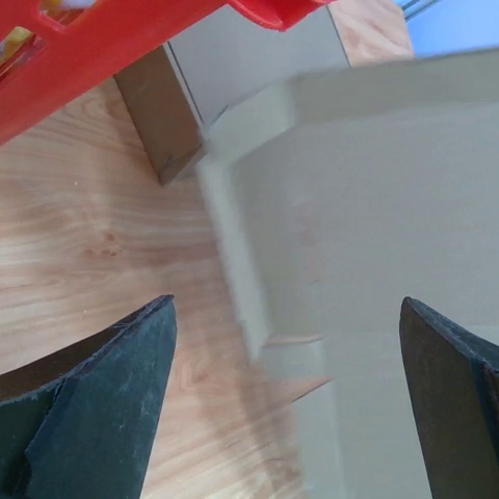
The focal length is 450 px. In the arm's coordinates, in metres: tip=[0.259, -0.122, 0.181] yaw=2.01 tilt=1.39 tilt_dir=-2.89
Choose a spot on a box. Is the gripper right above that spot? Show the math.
Box: pixel (476, 181)
Spot straight below the gripper: (71, 367)
Gap right in the picture ≈ 0.104 m
Gap up in the picture ≈ 0.084 m
Picture right, in the arm's axes = (cos(yaw), sin(yaw)) = (cos(2.01), sin(2.01)) = (-0.425, 0.905)
Picture up, in the arm's axes = (-sin(yaw), cos(yaw)) = (-0.905, -0.425)
Move = gap right * picture right + gap up * picture up = 0.104 * (-0.425, 0.905) + 0.084 * (-0.905, -0.425) = (-0.120, 0.058) m
New position = tip + move = (0.259, -0.122) + (-0.120, 0.058) = (0.139, -0.064) m
Length of the move = sqrt((-0.120)^2 + 0.058^2) = 0.133 m
Lined up (within 0.02 m)? 0.133 >= 0.02, so no
